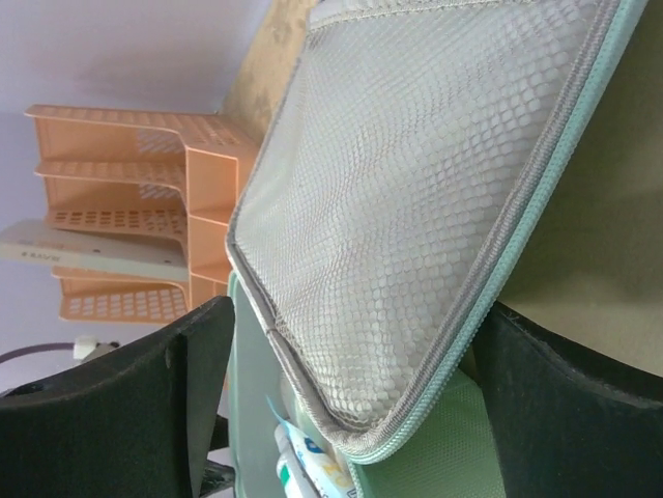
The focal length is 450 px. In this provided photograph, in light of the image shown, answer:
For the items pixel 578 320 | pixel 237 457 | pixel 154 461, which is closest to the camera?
pixel 154 461

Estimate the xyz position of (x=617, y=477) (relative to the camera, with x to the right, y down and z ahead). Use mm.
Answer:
(43, 34, 64)

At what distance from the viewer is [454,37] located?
159 mm

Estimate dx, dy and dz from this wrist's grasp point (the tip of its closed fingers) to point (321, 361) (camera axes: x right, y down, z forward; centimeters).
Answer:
(-1.0, 2.6, 2.5)

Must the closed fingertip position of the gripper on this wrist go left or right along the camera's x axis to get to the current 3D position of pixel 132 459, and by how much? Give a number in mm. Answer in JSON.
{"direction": "left", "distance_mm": 43}

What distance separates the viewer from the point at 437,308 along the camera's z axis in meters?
0.129

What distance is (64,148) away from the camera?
2.297ft

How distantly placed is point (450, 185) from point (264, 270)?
141mm

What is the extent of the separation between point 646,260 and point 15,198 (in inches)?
37.30

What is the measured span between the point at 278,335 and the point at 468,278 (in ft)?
0.373

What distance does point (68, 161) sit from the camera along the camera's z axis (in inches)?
27.98

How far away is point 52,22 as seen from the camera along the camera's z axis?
54.9 centimetres

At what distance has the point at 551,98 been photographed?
4.45 inches

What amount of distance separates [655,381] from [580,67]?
7.4 cm

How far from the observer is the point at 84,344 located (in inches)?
17.14

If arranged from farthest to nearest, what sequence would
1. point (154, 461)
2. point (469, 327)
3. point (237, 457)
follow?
point (237, 457) → point (469, 327) → point (154, 461)

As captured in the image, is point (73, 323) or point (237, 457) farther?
point (73, 323)

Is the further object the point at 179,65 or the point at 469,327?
the point at 179,65

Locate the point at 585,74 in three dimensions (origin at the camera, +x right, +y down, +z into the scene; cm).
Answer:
(6.1, -4.2, 10.5)

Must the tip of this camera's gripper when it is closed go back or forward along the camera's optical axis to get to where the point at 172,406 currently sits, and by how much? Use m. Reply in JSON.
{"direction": "back", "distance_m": 0.048}

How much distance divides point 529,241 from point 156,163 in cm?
67.4

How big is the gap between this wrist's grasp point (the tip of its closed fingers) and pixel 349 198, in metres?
0.056

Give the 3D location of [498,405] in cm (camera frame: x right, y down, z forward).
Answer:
(4.5, 4.2, 11.8)

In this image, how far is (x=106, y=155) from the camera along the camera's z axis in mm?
717

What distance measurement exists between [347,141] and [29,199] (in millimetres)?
823

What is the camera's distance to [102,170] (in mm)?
705

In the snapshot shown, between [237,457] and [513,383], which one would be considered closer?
[513,383]
